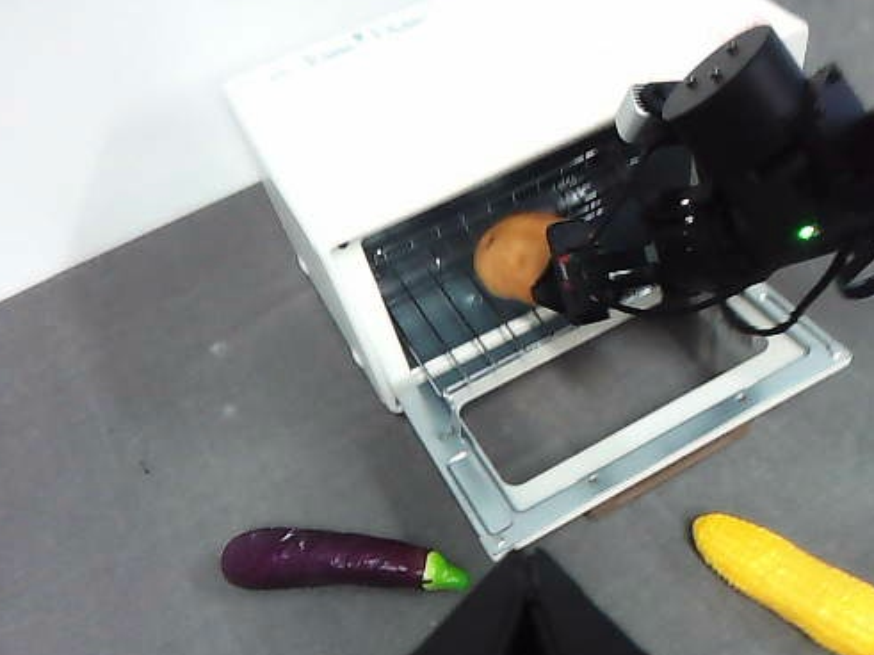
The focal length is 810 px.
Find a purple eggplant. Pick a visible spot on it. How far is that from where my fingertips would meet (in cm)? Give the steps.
Where the fingertips would meet: at (532, 606), depth: about 12.3 cm
Purple eggplant: at (328, 557), depth: about 54.0 cm
Forward = object depth - fingertip depth = 54.0 - 12.3 = 41.7 cm
Right of the fingertips: about -13.3 cm
Down from the fingertips: about 6.8 cm
Distance = sqrt(forward^2 + right^2 + down^2) = sqrt(41.7^2 + (-13.3)^2 + 6.8^2) = 44.3 cm
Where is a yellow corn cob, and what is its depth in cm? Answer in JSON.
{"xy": [798, 588], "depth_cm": 48.7}
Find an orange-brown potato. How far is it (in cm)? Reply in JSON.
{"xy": [517, 257], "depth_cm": 53.3}
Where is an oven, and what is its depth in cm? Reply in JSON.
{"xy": [477, 57], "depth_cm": 55.2}
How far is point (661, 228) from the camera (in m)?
0.460
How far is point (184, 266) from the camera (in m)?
0.780
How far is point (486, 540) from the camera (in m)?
0.516
